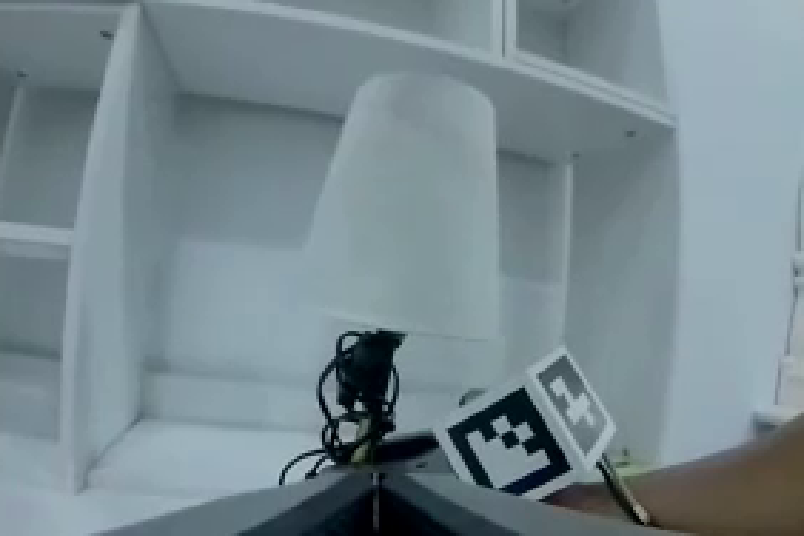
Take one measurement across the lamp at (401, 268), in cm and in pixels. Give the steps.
Physical size ≈ 12.7 cm
Opposite edges: (303, 268), (497, 268)
Apparent size = 497 − 303 = 194 px
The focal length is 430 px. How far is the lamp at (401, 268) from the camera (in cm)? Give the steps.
Depth = focal length × physical size / apparent size = 430 × 12.7 / 194 = 28.1 cm
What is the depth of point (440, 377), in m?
0.680
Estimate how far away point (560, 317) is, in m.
0.735
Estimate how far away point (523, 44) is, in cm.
73.6
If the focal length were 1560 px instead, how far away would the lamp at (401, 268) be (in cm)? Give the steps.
Depth = focal length × physical size / apparent size = 1560 × 12.7 / 194 = 102.1 cm
